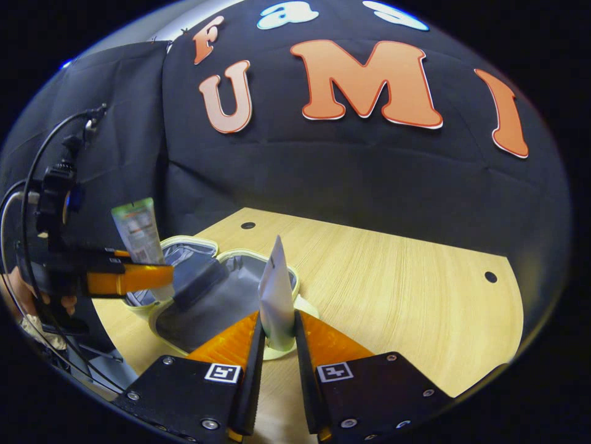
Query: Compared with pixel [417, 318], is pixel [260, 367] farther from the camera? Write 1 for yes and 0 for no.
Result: 0
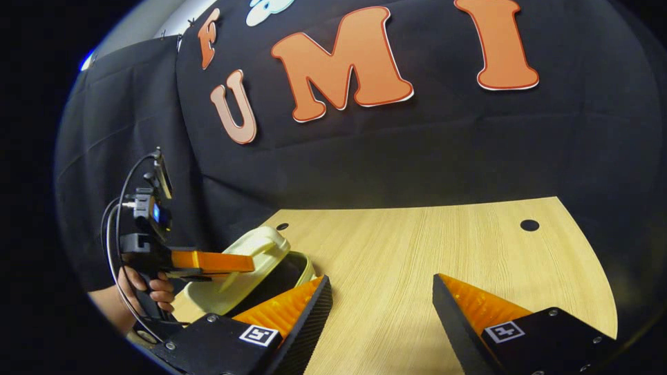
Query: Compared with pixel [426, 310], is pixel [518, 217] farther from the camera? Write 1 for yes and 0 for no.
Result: 1
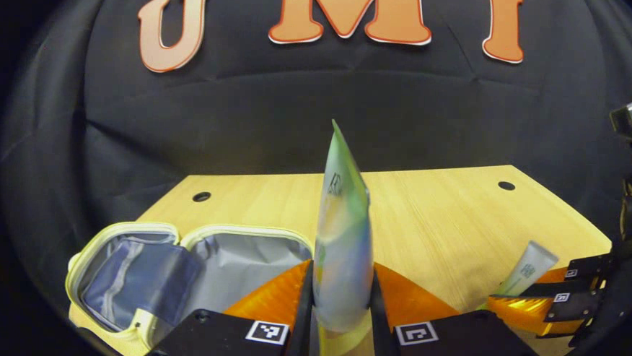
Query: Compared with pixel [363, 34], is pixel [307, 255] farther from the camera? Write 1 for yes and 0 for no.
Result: 0
